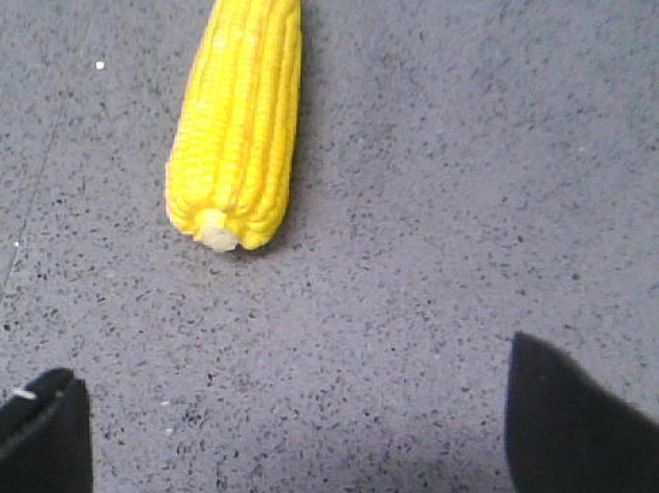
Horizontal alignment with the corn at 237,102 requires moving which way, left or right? Easy: left.
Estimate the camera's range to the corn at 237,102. It's roughly 28.5 cm from the lens.
